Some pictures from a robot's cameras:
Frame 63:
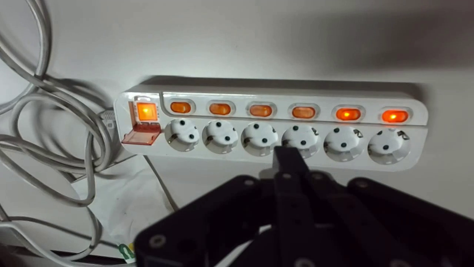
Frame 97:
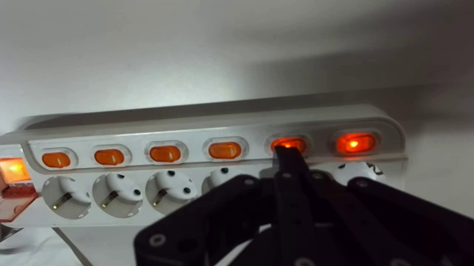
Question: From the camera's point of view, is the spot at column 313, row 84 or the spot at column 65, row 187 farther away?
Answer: The spot at column 65, row 187

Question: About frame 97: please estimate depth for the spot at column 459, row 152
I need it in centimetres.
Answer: Approximately 20.2cm

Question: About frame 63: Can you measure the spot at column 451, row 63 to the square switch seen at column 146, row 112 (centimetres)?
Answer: Approximately 31.1cm

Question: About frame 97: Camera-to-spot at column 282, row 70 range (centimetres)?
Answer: Approximately 19.4cm

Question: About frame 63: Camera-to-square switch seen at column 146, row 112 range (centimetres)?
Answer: Approximately 29.5cm

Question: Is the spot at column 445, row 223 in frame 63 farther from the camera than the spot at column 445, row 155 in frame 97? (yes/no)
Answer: No

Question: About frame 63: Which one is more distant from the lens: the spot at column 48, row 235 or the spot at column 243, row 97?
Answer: The spot at column 48, row 235

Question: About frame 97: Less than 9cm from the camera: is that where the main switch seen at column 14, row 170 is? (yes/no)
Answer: No

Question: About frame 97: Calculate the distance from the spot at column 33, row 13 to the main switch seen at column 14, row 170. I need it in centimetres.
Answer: Approximately 11.9cm

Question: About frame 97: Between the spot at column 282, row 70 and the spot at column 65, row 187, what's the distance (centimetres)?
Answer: Approximately 19.9cm

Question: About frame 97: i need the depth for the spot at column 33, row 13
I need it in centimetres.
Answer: Approximately 19.8cm

